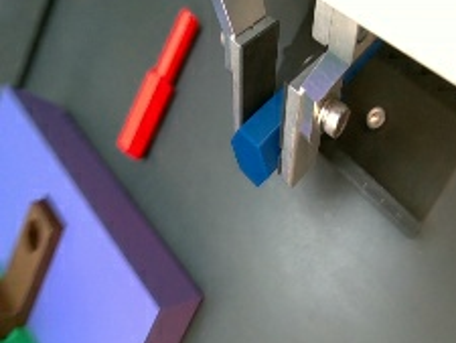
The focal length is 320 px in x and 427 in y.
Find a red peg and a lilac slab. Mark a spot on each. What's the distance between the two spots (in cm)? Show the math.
Red peg: pixel (140, 124), depth ≈ 26.1 cm
Lilac slab: pixel (114, 307), depth ≈ 21.6 cm
Difference across the image ≈ 10.2 cm
Depth difference = 26.1 - 21.6 = 4.5 cm
Total distance = sqrt(difference across the image^2 + depth difference^2) = sqrt(10.2^2 + 4.5^2) = 11.1 cm
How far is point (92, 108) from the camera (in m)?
0.31
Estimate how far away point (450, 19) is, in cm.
6.2
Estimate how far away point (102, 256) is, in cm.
22.3
